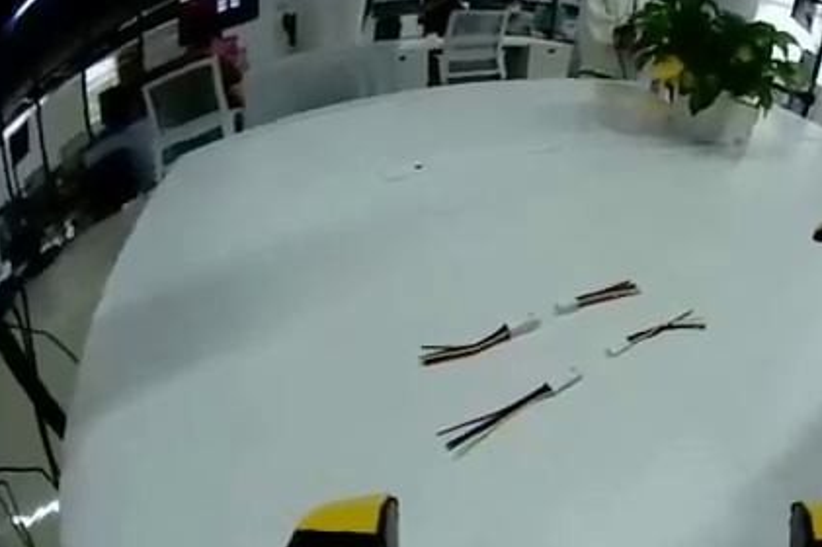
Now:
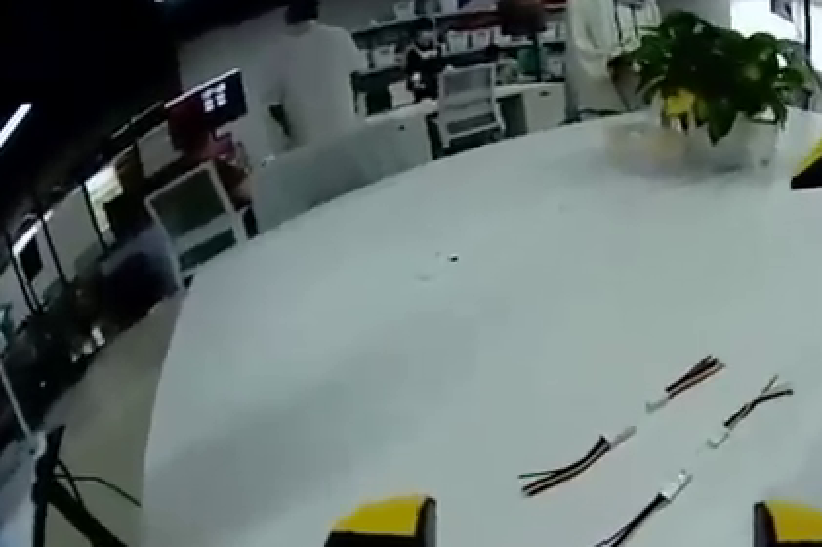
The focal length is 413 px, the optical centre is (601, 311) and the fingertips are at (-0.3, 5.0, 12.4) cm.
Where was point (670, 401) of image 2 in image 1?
[579, 309]
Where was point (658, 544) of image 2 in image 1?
[535, 429]
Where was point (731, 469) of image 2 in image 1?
[623, 379]
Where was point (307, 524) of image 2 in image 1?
[224, 373]
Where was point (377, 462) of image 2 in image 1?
[299, 325]
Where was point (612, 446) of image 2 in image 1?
[512, 335]
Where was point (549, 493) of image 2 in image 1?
[444, 365]
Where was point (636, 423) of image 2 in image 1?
[540, 319]
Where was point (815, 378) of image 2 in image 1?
[730, 322]
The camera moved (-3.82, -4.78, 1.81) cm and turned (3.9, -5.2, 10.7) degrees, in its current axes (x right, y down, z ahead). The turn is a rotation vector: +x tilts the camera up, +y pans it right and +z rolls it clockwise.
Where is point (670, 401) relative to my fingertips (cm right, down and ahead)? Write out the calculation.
In image 1: (579, 309)
Lens distortion: small
Corrected for the turn = (579, 309) rotated by (-3.9, 5.2, -10.7) degrees = (619, 338)
Shift in y = 338 - 401 = -63 px
Pixels from centre = 338 - 311 = 27 px
Depth = (focal length × move down - pixels from centre × move ahead) / shift = (413 × (-4.78) - 27 × 1.81) / (-63) = (-1974.14 - 48.87) / (-63) = -2023.01 / (-63) = 32.1 cm
Right of the camera ≈ 5.5 cm
Down from the camera ≈ 7.2 cm
From the fingertips = (right, down, depth) - fingertips = (5.5, 7.2, 32.1) - (-0.3, 5.0, 12.4) = (5.8, 2.2, 19.7) cm
Would closing now pinch that exact spot? no
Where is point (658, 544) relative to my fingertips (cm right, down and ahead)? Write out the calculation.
In image 1: (535, 429)
Lens distortion: too large to triangulate
Estimated depth ≈ 21.8 cm
Right of the camera ≈ 3.5 cm
Down from the camera ≈ 13.9 cm
From the fingertips = (right, down, depth) - fingertips = (3.5, 13.9, 21.8) - (-0.3, 5.0, 12.4) = (3.8, 8.9, 9.4) cm
Would closing now pinch that exact spot? no
